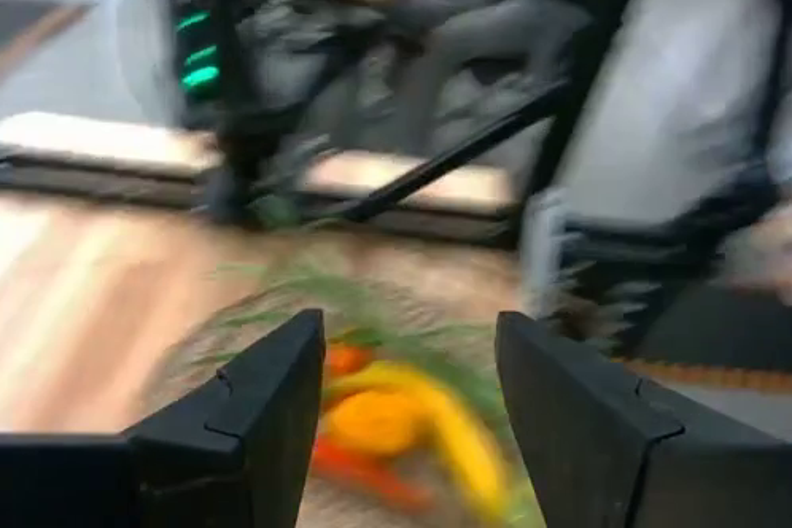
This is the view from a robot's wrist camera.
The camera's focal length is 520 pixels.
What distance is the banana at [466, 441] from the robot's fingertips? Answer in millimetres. approximately 373 mm
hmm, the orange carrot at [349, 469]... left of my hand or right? left
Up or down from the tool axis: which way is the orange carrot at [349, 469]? down
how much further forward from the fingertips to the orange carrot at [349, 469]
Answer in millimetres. approximately 247 mm
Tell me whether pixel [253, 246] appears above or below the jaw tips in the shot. above
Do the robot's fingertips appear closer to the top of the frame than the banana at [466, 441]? yes
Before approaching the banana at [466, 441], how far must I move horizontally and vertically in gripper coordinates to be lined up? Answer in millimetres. right by 70 mm, down by 255 mm
